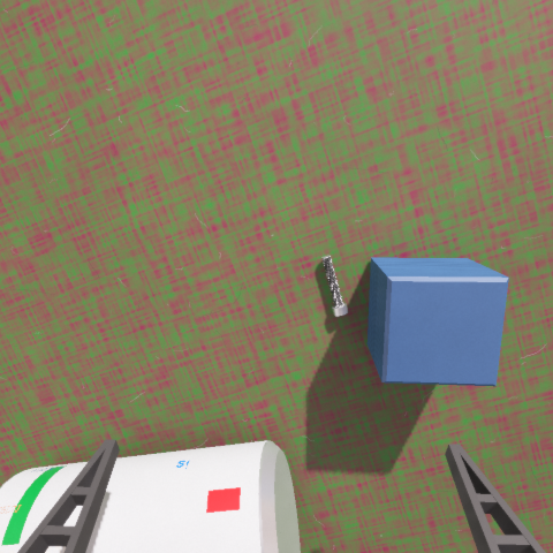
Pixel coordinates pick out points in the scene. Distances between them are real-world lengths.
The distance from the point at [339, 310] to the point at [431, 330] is 4.3 cm.
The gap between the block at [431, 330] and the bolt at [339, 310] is 0.9 cm.
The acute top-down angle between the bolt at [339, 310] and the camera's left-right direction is 74 deg.
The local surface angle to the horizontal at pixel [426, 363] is 0 deg.
